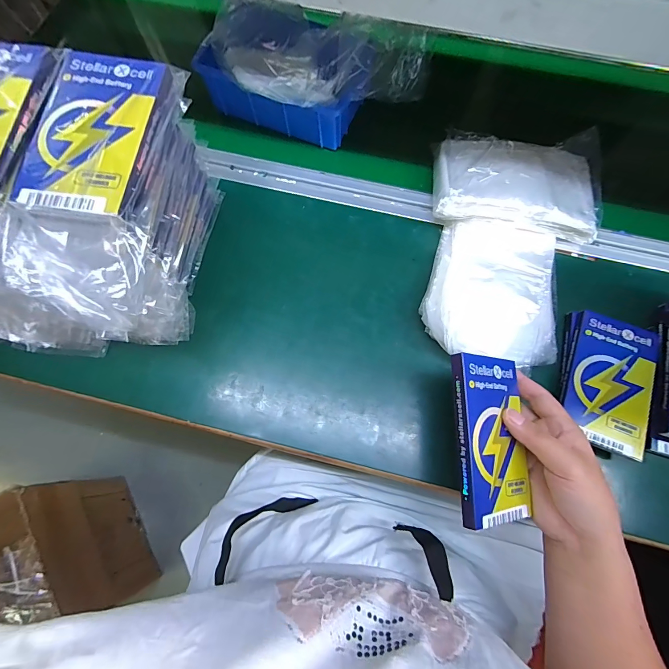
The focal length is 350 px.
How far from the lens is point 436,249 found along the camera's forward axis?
40.5 centimetres

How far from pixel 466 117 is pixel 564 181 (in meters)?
0.368

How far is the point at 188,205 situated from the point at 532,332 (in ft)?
1.259

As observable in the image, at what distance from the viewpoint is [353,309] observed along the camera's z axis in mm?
385

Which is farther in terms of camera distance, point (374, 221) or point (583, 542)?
point (374, 221)

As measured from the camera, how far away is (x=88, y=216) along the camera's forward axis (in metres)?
0.244

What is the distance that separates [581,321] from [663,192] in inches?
24.87

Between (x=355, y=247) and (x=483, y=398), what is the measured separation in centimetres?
22.7

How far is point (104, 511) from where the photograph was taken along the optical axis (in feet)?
2.808

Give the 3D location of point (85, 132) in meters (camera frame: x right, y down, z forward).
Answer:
(-0.175, -0.143, 0.261)

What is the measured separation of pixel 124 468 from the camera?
104.2 cm

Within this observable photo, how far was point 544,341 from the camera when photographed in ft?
1.144

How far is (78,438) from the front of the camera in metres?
1.115

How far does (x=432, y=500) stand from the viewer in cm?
39.2

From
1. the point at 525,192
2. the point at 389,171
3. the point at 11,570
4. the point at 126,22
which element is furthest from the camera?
the point at 11,570

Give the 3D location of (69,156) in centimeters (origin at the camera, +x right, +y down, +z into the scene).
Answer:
(-18.4, -12.4, 25.7)

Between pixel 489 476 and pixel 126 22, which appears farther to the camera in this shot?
pixel 126 22

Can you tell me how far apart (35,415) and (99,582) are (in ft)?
2.175

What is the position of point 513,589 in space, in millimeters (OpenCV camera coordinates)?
(208, 294, 378)

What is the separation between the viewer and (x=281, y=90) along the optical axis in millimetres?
384

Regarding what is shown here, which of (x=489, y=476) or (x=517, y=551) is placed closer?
(x=489, y=476)

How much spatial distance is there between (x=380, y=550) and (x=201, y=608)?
0.179 m

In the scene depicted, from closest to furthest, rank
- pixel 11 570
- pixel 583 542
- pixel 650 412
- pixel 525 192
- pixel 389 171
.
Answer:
pixel 583 542
pixel 650 412
pixel 525 192
pixel 389 171
pixel 11 570
